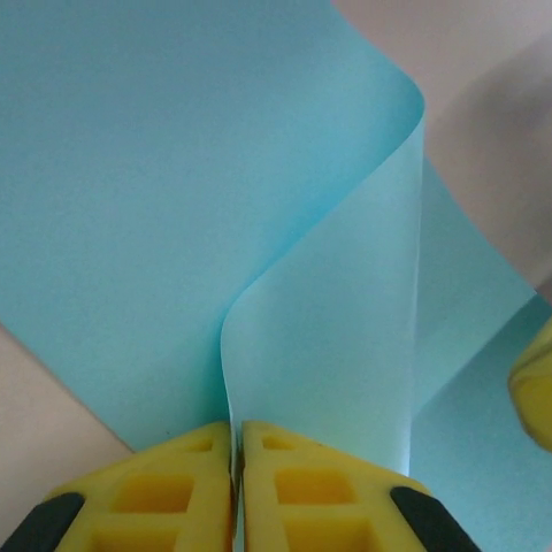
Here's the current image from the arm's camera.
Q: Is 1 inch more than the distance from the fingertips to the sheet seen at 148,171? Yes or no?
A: No.
